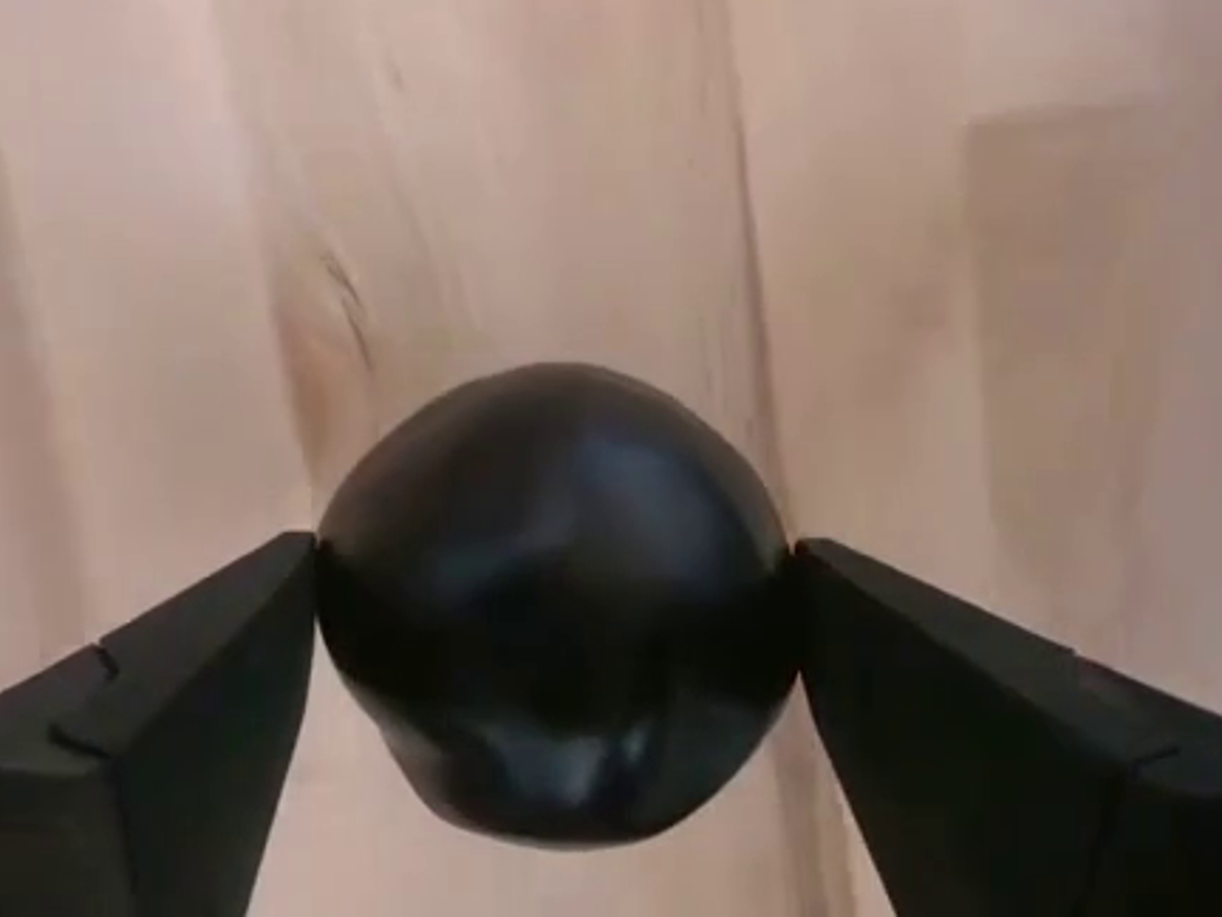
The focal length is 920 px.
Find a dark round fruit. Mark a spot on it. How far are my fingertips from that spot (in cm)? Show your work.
Where the fingertips would meet: pixel (574, 570), depth: about 10.9 cm
Dark round fruit: pixel (555, 592), depth: about 9.0 cm
Ahead = object depth - fingertip depth = 9.0 - 10.9 = -1.9 cm
Right of the fingertips: about -0.4 cm
Down from the fingertips: about -0.1 cm
Total distance = sqrt(ahead^2 + right^2 + down^2) = sqrt((-1.9)^2 + (-0.4)^2 + (-0.1)^2) = 1.9 cm
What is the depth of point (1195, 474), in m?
0.20
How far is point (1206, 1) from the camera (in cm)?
18.4
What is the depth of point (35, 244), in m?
0.16
